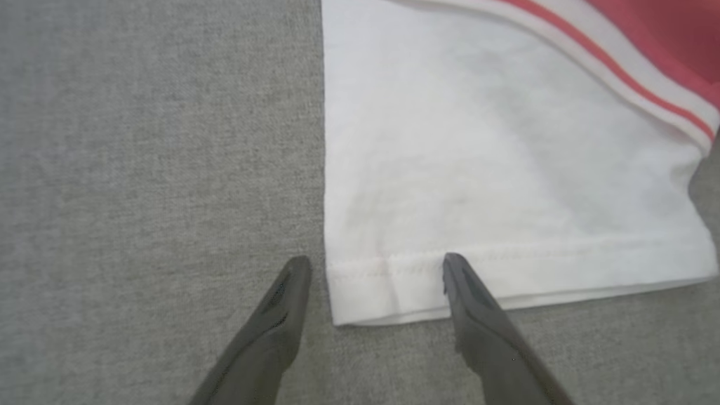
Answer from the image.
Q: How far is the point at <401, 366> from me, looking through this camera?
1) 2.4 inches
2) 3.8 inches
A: 2
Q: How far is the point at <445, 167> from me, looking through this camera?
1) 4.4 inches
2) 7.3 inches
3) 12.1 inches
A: 1
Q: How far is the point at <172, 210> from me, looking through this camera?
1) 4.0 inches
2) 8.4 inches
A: 1
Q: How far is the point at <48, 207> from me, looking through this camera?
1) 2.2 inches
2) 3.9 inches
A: 2
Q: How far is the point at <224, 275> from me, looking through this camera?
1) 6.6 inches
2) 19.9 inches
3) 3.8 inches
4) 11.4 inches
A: 3
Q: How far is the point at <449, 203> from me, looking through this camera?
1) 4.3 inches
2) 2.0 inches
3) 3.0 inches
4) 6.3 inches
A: 1
